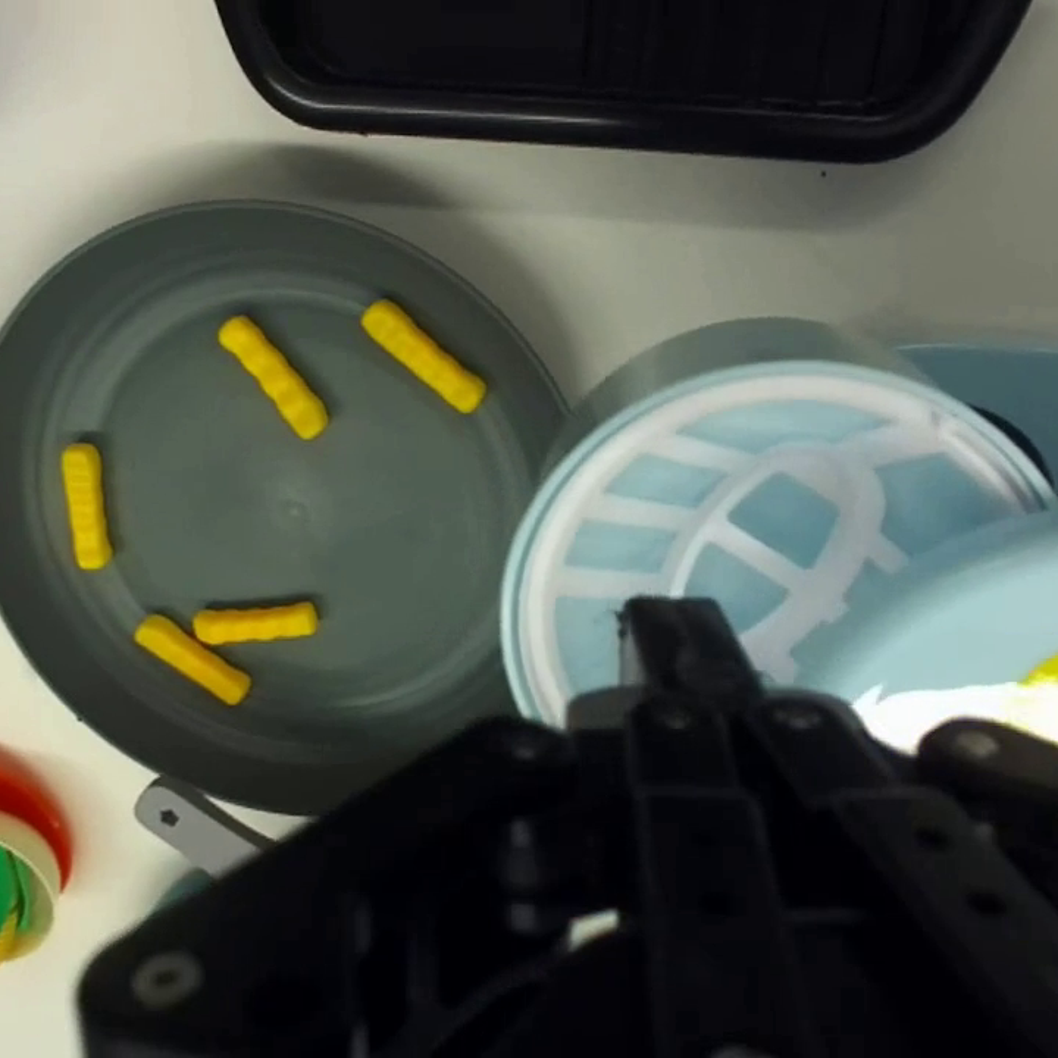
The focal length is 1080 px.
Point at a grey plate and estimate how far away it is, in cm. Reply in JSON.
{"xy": [356, 519], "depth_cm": 43.8}
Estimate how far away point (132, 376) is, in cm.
43.0
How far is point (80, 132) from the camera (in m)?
0.40
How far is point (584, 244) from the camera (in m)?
0.39
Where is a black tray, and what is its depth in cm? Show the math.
Position in the image: (775, 78)
Opposite edges: (253, 81), (985, 81)
Size in pixels = 985 − 253 = 732 px
Actual size ≈ 23.2 cm
Depth = focal length × actual size / size in pixels = 1080 × 23.2 / 732 = 34.2 cm
